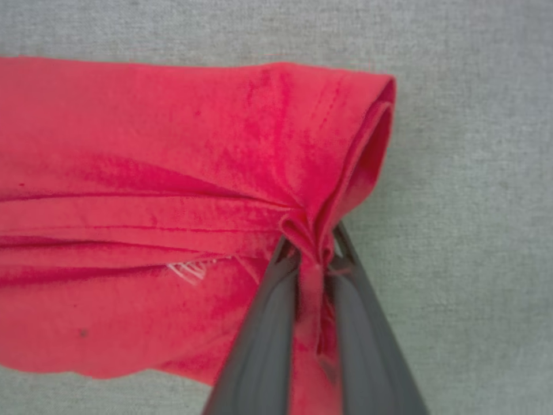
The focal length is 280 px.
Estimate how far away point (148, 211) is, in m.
0.115
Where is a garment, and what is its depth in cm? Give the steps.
Pixel: (147, 202)
Edges: (133, 372), (171, 67)
Span in pixels = √((171 - 133)² + (372 - 67)²) = 307 px
Physical span ≈ 13.5 cm
Distance = focal length × physical span / span in pixels = 280 × 13.5 / 307 = 12.3 cm
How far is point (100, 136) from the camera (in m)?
0.112
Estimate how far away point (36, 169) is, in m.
0.113
